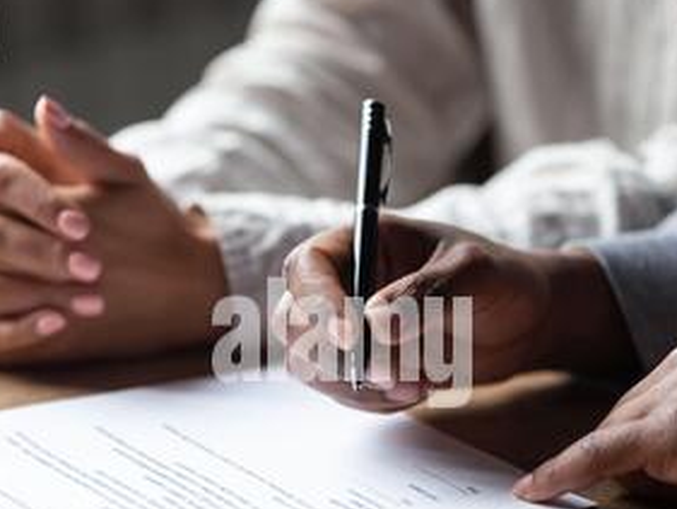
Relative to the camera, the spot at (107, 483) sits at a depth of 134cm.
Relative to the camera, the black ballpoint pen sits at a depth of 139cm.
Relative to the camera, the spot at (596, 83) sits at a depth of 185cm.
